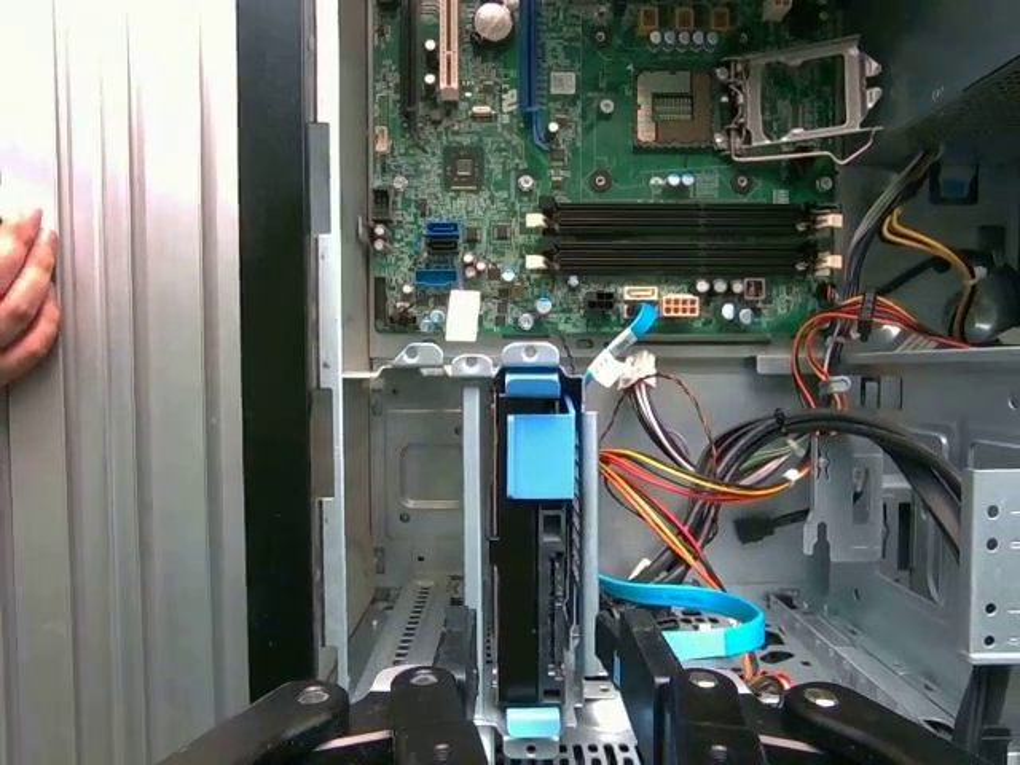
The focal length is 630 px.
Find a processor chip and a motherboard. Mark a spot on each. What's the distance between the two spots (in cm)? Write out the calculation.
Processor chip: at (674, 99), depth ≈ 32.7 cm
Motherboard: at (571, 168), depth ≈ 32.9 cm
Difference in the image plane ≈ 6.5 cm
Depth difference = 32.9 − 32.7 = 0.2 cm
Total distance = √(difference in the image plane² + depth difference²) = √(6.5² + 0.2²) = 6.5 cm
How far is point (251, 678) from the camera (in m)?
0.178
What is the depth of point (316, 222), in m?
0.179
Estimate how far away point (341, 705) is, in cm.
10.1
